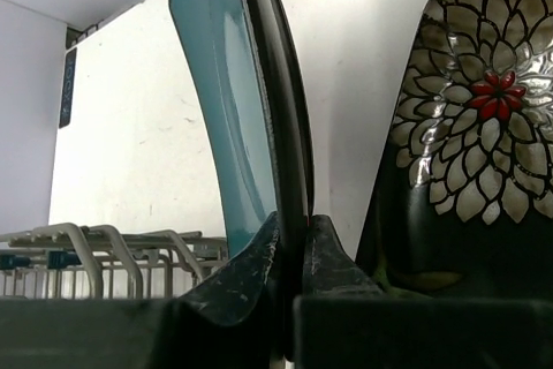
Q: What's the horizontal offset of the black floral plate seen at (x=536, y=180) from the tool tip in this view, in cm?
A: right: 11.6
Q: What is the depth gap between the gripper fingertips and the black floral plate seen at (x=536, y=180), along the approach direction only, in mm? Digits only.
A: 62
